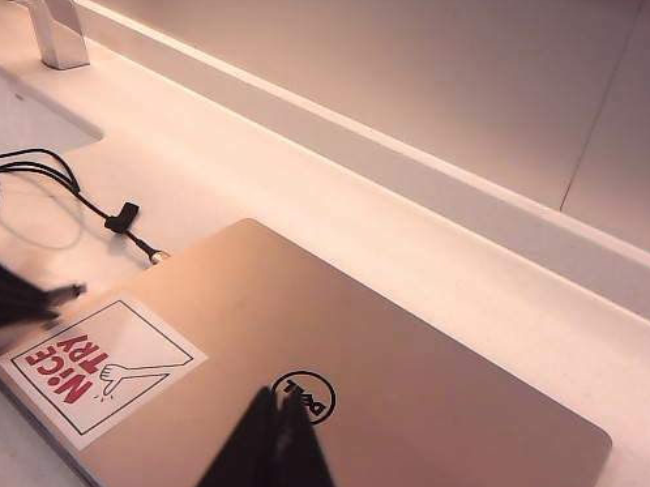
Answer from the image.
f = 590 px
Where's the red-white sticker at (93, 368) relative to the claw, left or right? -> Left for the red-white sticker at (93, 368).
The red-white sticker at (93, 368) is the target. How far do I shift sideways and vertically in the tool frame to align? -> Move 5.6 in left and 8.0 in down.
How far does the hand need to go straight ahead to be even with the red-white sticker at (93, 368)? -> 7.3 in along the approach axis.
